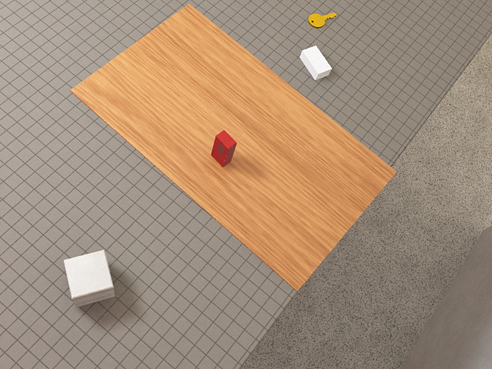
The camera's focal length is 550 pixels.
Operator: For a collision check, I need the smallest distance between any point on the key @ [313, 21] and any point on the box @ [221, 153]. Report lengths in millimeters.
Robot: 268
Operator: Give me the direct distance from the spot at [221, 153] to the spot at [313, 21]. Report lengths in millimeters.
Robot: 296
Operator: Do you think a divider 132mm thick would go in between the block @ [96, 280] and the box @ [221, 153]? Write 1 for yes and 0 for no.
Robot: 1
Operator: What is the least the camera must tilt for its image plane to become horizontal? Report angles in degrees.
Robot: 27
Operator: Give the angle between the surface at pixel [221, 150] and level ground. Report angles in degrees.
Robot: 90
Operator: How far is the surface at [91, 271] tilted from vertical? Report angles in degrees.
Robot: 90
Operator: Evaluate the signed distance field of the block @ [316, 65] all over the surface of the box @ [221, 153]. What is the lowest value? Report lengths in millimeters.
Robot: 190
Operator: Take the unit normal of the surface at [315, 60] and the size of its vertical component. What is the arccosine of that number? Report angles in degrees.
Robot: 1
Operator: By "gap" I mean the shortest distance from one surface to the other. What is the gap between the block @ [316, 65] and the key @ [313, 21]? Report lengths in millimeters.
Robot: 48
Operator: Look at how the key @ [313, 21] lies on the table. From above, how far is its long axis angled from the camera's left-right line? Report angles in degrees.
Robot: 46
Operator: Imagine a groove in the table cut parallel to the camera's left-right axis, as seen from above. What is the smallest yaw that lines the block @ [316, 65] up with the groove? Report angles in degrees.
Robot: 60
